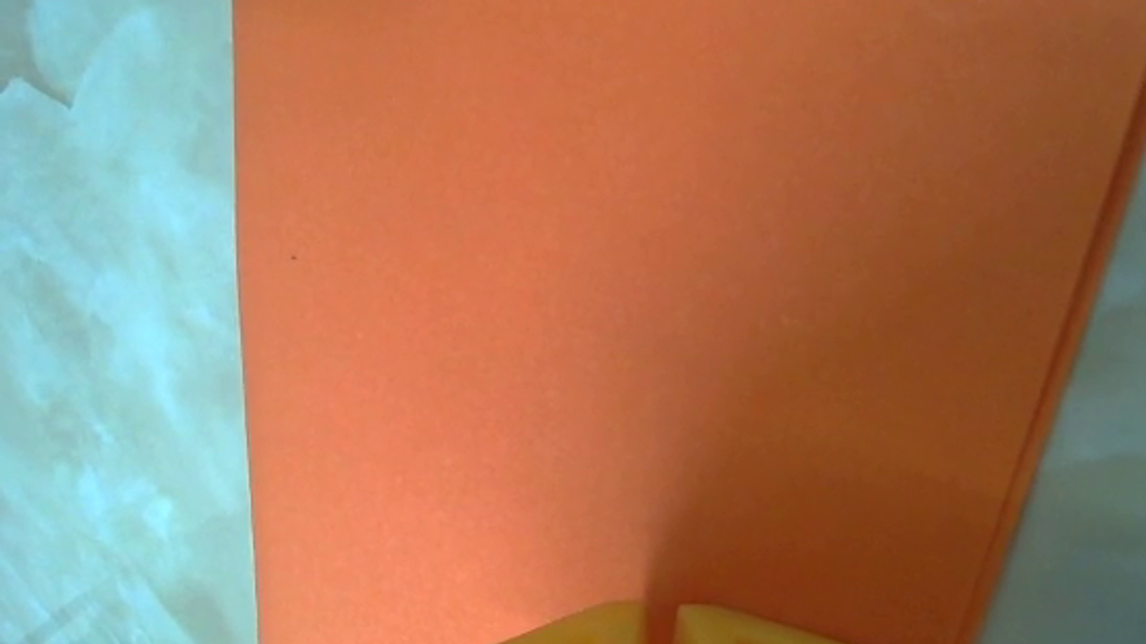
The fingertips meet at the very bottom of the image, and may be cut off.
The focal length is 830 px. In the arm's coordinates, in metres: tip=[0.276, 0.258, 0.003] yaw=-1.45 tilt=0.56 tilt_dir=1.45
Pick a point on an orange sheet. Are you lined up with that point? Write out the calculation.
Orange sheet: pixel (684, 157)
Spot straight below the gripper: (675, 639)
Error right in the image ≈ 0.004 m
Error up in the image ≈ 0.055 m
Image right, in the arm's axes = (cos(yaw), sin(yaw)) = (cos(-1.45), sin(-1.45)) = (0.121, -0.993)
Image up, in the arm's axes = (-sin(yaw), cos(yaw)) = (0.993, 0.121)
Move = error right × image right + error up × image up = 0.004 × (0.121, -0.993) + 0.055 × (0.993, 0.121) = (0.055, 0.003) m
New position = tip + move = (0.276, 0.258) + (0.055, 0.003) = (0.331, 0.261) m
Distance to move = √(0.055² + 0.003²) = 0.055 m
Lined up (within 0.02 m)? 0.055 ≥ 0.02, so no
